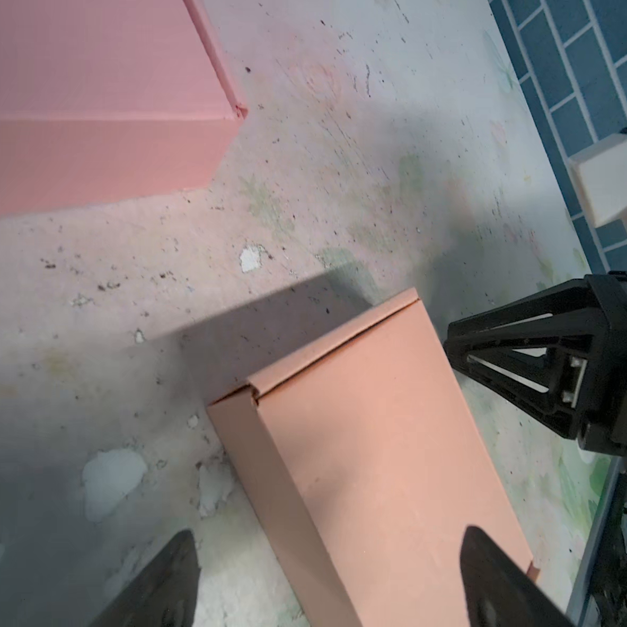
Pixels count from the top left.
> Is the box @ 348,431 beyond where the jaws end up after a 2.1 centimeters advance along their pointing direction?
yes
